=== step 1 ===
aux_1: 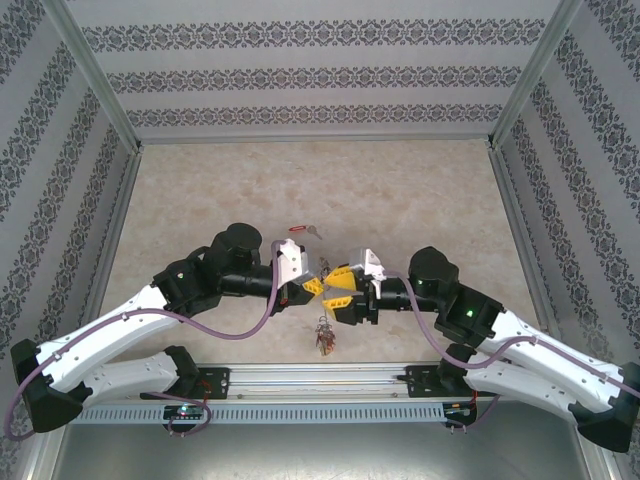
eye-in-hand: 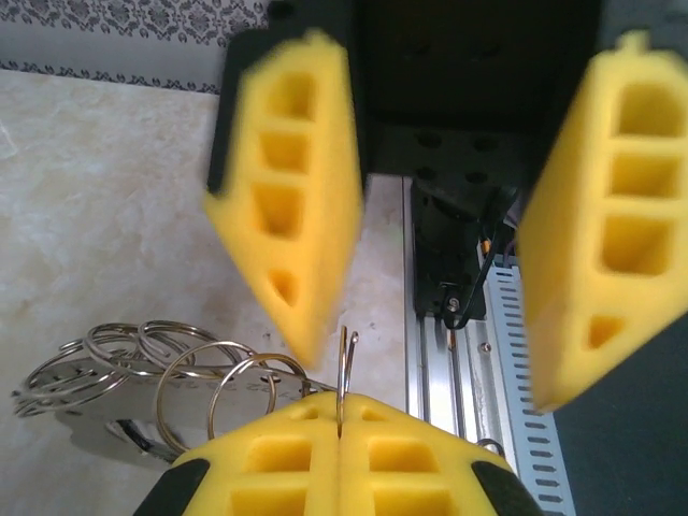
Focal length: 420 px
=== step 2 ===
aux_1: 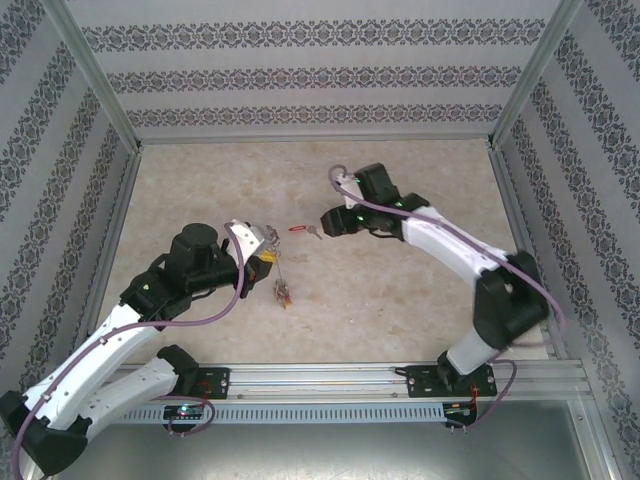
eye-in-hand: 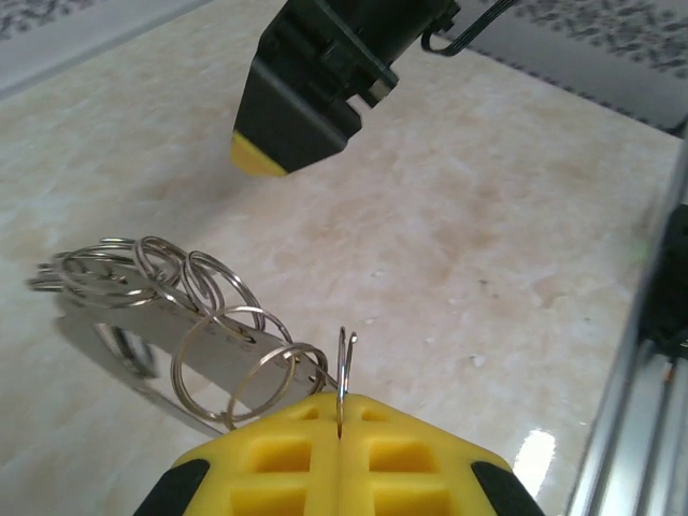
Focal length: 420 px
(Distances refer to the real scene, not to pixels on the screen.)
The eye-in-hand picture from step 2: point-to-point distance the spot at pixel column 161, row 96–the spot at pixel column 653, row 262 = 59.4 centimetres
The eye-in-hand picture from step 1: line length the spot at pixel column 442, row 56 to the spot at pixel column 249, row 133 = 5.3 centimetres
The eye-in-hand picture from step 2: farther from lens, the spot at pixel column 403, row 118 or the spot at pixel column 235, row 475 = the spot at pixel column 403, row 118
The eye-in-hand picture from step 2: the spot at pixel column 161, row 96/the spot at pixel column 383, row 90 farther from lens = the spot at pixel column 161, row 96
